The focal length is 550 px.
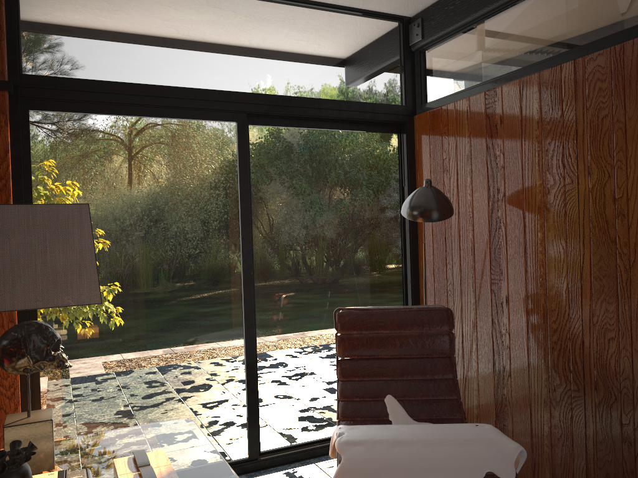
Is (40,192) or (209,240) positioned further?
(209,240)

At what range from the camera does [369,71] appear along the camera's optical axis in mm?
3299

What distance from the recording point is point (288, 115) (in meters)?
3.06

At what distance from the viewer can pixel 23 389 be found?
2482 millimetres

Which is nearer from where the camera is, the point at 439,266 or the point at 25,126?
the point at 25,126

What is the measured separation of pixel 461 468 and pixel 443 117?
2005 mm

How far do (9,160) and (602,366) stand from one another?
2.67 m

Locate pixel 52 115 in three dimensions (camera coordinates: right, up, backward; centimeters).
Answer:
(-123, 57, -256)

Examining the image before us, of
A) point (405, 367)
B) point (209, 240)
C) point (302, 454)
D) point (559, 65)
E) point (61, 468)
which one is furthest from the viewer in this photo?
point (302, 454)

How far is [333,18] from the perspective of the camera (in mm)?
3193

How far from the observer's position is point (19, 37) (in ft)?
8.16

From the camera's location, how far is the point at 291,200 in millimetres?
3121

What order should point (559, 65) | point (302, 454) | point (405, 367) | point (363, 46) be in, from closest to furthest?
point (559, 65) < point (405, 367) < point (302, 454) < point (363, 46)

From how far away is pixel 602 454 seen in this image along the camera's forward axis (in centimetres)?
231

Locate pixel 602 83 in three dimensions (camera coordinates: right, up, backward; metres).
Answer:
(1.15, 0.63, -2.25)

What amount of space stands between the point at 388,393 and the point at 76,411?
147 centimetres

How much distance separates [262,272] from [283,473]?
3.50 ft

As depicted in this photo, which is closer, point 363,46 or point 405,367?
point 405,367

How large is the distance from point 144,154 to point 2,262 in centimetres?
141

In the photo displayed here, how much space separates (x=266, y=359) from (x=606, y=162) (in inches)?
76.1

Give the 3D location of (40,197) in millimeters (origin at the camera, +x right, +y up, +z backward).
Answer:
(-1277, 190, -2532)

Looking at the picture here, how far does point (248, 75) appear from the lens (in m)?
2.97

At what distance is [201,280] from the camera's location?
2852 millimetres
